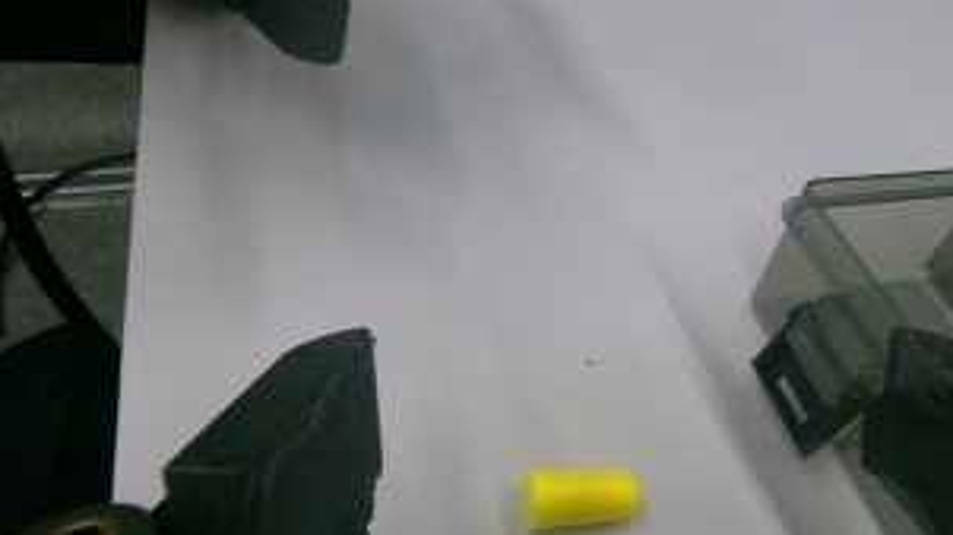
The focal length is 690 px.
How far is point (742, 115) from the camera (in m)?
0.259
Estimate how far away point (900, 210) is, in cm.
18.1
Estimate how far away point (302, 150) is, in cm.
21.1
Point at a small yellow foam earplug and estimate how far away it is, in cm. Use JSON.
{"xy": [574, 495], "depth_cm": 14.0}
